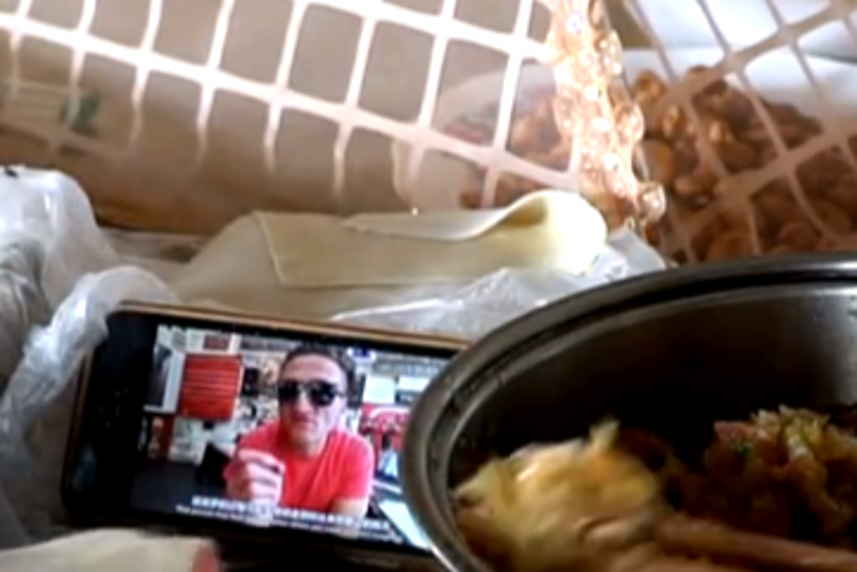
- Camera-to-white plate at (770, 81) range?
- 110.8cm.
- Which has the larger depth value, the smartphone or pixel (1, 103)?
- Pixel (1, 103).
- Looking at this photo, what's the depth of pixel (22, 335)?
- 99.7cm.
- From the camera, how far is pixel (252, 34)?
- 110.4cm.
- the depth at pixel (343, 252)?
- 104.1cm.
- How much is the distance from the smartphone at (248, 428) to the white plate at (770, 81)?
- 24.0cm.
